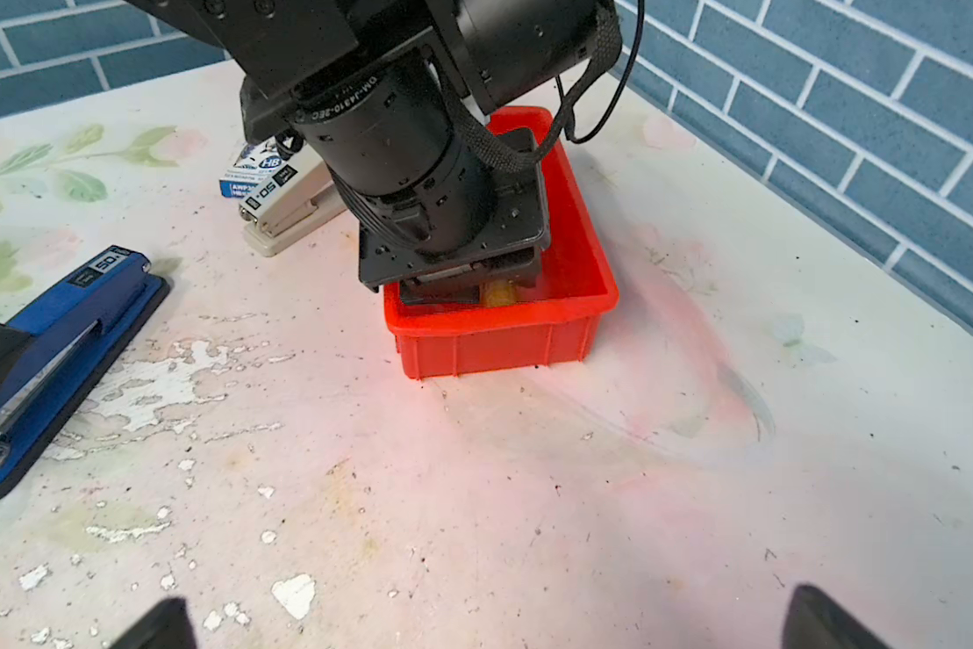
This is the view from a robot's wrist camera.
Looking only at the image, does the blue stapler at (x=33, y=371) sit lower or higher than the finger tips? higher
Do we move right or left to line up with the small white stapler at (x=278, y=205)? left
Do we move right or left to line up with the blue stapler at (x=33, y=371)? left
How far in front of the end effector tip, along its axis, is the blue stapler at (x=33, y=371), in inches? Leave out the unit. 8.0
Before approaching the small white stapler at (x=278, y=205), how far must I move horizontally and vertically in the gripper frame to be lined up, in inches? 5.3 to the left; 2.3 down
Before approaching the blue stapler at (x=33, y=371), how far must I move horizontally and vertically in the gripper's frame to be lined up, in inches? 9.3 to the left; 3.9 down
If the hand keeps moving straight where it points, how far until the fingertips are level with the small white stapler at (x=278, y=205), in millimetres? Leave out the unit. 336
